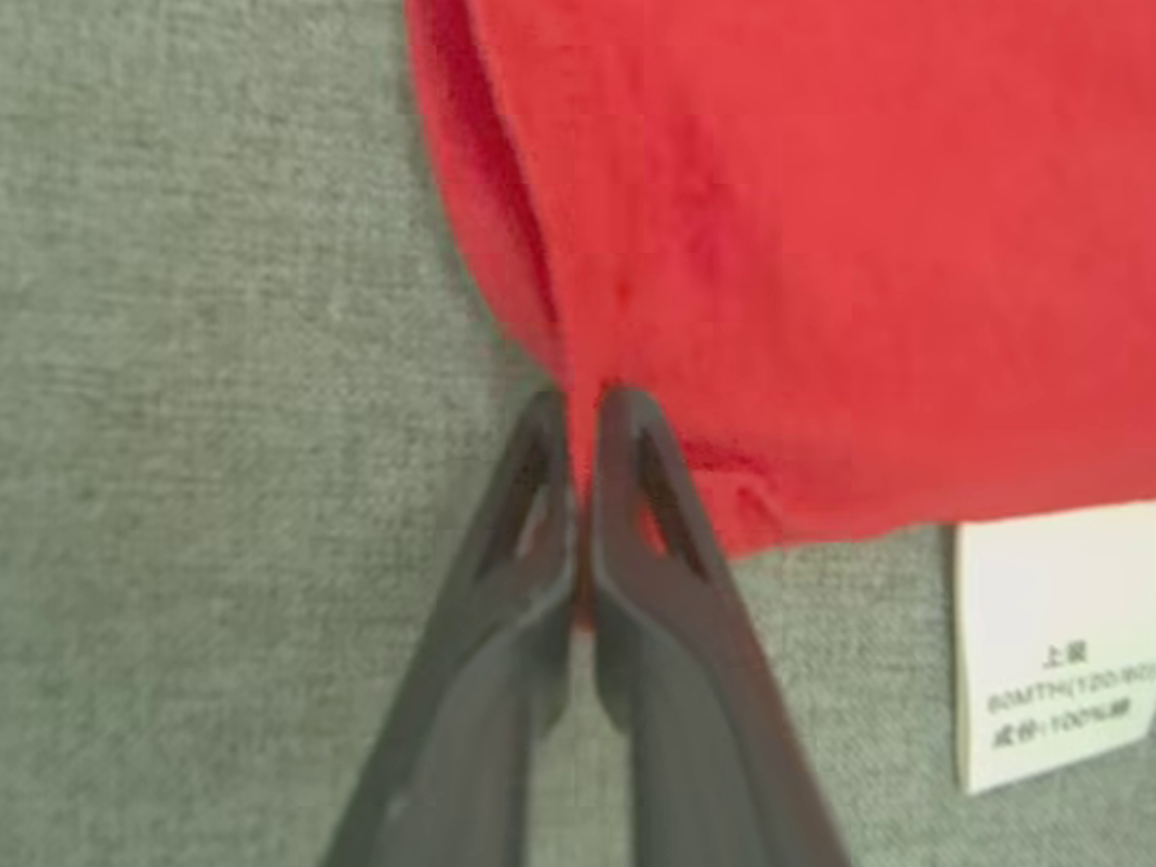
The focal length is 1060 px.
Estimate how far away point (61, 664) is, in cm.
8.7
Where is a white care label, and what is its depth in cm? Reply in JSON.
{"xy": [1062, 643], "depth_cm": 11.3}
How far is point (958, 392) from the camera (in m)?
0.11
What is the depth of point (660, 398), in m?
0.10
